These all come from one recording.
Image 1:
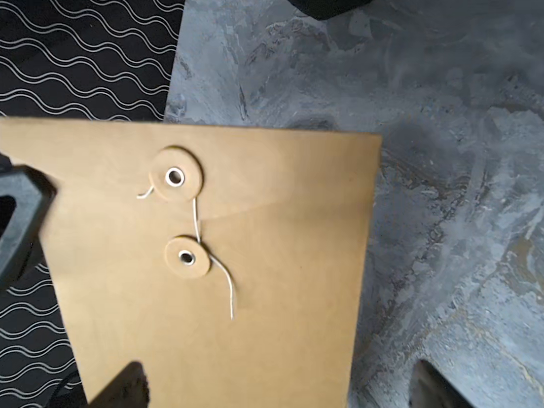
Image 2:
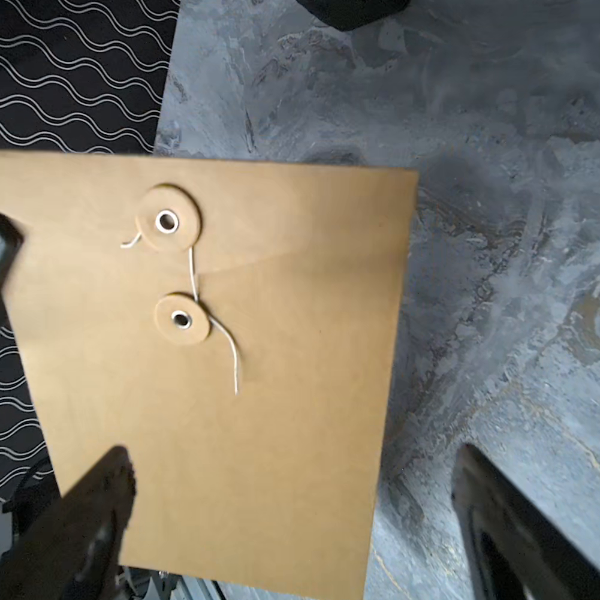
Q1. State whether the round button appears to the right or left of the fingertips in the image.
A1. Left

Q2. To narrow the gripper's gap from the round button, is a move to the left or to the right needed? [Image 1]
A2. Left

